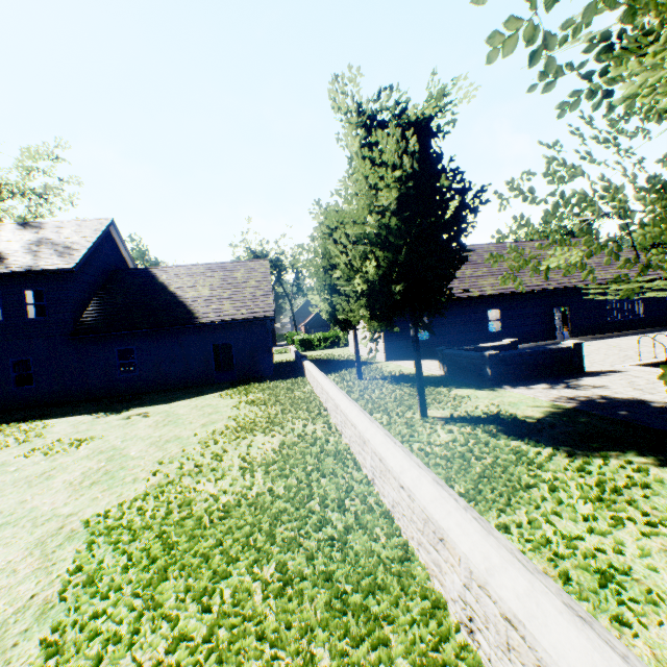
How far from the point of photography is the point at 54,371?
1750 centimetres

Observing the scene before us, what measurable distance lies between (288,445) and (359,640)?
185 inches

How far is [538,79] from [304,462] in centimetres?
604

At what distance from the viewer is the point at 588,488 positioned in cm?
422

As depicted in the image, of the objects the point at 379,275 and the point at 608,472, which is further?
the point at 379,275

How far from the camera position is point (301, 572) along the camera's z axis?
3270 millimetres

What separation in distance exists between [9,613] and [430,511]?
164 inches

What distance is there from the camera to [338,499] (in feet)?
15.2

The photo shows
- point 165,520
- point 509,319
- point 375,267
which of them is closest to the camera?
point 165,520

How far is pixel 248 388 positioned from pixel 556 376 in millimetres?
12257

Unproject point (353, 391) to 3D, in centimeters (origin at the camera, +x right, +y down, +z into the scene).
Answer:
(73, 208, 1199)

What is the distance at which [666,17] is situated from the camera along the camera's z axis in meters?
1.79

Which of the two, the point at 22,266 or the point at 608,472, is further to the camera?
the point at 22,266

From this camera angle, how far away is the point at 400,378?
44.9 ft

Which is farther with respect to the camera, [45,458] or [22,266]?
[22,266]

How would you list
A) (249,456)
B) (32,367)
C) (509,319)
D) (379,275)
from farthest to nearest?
(509,319) → (32,367) → (379,275) → (249,456)

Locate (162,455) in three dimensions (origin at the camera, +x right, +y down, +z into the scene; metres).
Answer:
(-3.80, 2.71, 7.39)

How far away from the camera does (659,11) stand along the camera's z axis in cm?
181

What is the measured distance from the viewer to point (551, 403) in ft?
26.8

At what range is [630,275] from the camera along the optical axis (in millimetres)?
23500

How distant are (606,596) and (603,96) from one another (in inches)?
158

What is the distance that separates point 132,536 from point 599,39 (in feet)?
22.5

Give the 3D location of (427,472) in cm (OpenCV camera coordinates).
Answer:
(98, 145, 347)
